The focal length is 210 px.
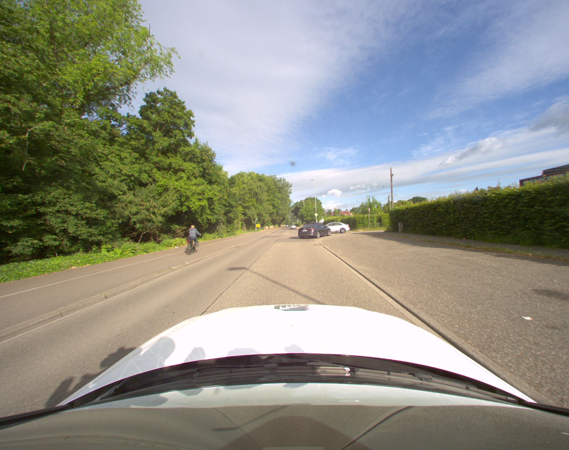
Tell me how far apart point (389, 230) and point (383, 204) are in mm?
24327

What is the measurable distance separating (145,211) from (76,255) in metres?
5.07

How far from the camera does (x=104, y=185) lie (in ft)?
41.5

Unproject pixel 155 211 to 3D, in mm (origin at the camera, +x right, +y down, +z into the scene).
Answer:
(-9468, -874, 15098)

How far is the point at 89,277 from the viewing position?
290 inches

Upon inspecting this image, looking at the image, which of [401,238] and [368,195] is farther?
[368,195]

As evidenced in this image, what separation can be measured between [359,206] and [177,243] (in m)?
32.7

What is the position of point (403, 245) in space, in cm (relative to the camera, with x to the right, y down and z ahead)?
(589, 109, 1088)

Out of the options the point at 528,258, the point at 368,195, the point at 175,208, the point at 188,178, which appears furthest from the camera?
the point at 368,195

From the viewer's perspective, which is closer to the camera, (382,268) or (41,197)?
(382,268)

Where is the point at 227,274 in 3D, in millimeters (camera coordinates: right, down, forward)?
(-1961, 1619, 6858)

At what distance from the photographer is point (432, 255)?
308 inches

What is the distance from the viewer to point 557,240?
22.9ft

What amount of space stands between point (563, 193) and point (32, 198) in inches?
817

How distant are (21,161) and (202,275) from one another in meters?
9.02

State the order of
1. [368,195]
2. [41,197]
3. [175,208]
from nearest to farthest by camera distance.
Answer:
[41,197] → [175,208] → [368,195]

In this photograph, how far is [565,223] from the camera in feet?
22.2

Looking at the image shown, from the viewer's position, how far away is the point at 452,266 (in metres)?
6.14

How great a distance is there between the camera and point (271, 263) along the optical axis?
839 cm

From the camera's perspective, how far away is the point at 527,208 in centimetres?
790

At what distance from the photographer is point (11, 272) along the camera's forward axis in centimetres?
716

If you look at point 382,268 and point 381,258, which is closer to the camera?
point 382,268

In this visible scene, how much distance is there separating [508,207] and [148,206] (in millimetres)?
19706
